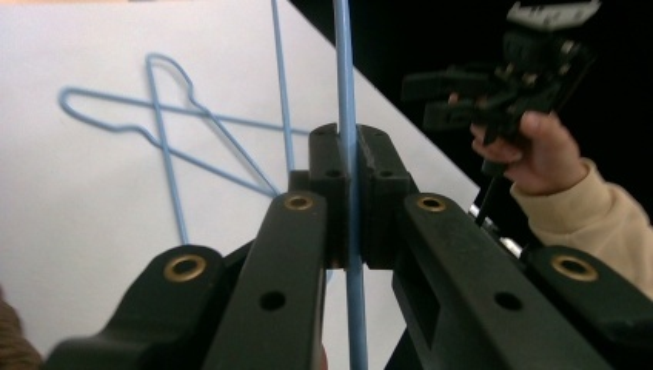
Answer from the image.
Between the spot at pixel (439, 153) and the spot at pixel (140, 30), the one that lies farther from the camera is the spot at pixel (439, 153).
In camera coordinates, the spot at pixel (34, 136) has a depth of 27 cm.
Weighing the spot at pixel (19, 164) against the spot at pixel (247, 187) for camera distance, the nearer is the spot at pixel (19, 164).
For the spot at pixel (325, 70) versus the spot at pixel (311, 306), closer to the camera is the spot at pixel (311, 306).
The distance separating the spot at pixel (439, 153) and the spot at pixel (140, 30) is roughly 46 cm.
